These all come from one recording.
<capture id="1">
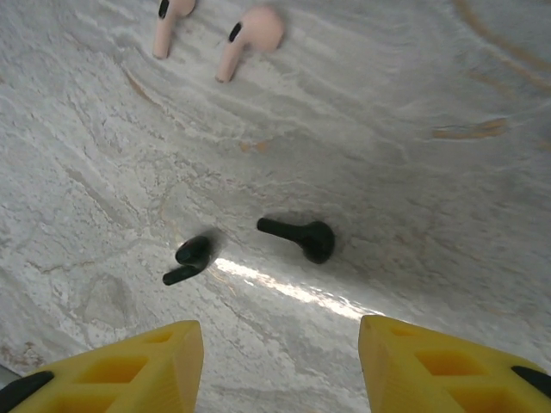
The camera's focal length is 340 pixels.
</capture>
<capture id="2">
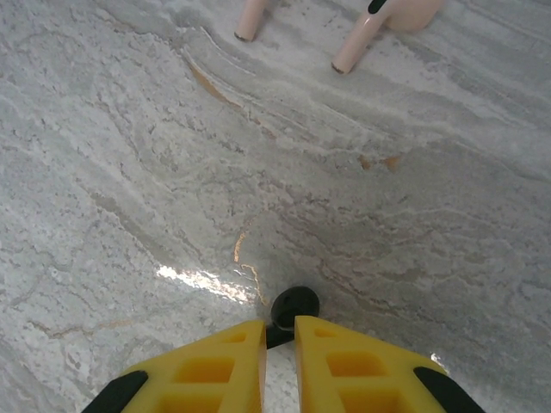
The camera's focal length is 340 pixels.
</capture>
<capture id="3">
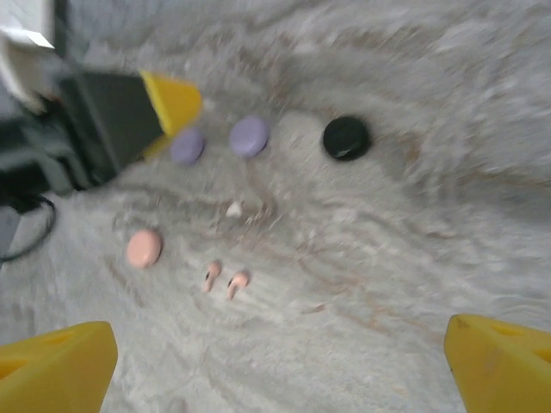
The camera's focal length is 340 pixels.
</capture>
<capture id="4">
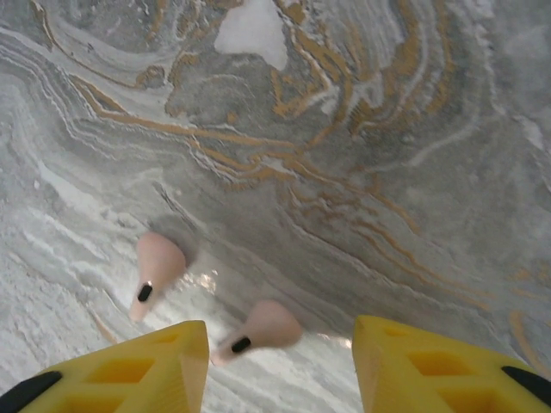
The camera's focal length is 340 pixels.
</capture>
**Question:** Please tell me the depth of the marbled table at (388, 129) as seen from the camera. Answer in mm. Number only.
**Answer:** 90

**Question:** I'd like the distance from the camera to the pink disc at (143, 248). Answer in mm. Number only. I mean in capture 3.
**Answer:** 417

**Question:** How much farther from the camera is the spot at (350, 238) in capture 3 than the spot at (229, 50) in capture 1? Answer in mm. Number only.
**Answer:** 183

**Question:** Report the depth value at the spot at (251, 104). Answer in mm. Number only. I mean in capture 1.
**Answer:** 137

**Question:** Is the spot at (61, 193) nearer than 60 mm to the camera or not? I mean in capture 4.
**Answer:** nope

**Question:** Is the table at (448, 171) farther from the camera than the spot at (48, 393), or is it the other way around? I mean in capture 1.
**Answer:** table at (448, 171)

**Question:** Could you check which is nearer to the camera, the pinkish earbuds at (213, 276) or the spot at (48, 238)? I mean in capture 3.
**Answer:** pinkish earbuds at (213, 276)

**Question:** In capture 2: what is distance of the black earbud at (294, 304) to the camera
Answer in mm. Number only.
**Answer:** 105

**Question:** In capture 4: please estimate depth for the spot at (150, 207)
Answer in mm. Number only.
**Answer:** 108

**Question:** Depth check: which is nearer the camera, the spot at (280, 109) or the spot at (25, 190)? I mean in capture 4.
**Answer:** spot at (280, 109)

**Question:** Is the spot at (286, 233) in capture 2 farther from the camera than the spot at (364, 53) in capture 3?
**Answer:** nope

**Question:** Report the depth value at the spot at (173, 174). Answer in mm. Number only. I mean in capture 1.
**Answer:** 152

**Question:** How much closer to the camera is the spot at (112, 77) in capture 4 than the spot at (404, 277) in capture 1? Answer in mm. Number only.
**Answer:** 27

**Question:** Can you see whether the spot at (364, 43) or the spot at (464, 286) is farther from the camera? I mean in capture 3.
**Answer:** spot at (364, 43)

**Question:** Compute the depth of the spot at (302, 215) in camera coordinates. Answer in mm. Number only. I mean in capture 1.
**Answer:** 138

